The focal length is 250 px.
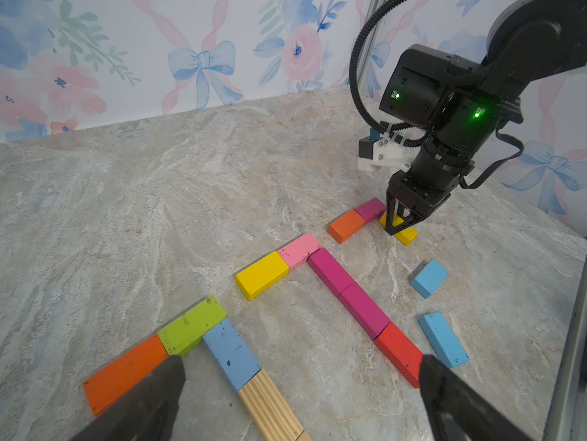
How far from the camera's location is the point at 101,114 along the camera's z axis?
1.491 feet

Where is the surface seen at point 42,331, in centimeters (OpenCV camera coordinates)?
(-23.9, 9.9, 24.3)

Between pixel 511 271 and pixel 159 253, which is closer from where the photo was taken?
pixel 159 253

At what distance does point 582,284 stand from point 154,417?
2.082 feet

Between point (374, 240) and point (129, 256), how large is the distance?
0.338 meters

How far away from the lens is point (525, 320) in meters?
0.342

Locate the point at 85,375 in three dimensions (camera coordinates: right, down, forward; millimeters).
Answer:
(-187, 130, 227)

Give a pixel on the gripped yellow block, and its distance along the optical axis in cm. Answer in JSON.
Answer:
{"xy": [408, 235], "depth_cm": 39.0}

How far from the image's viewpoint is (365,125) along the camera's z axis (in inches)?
24.45

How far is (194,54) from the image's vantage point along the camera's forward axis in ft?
1.612

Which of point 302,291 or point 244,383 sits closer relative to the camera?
point 244,383

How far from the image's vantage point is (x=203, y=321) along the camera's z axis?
257 mm

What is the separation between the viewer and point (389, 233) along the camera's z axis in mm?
394

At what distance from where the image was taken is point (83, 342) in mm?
243

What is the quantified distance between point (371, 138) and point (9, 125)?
0.553 meters

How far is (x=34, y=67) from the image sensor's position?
0.373 metres

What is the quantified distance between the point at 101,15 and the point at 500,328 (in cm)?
71.4

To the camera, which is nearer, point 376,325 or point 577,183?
point 376,325

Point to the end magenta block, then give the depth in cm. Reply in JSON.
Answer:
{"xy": [371, 208], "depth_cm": 41.3}
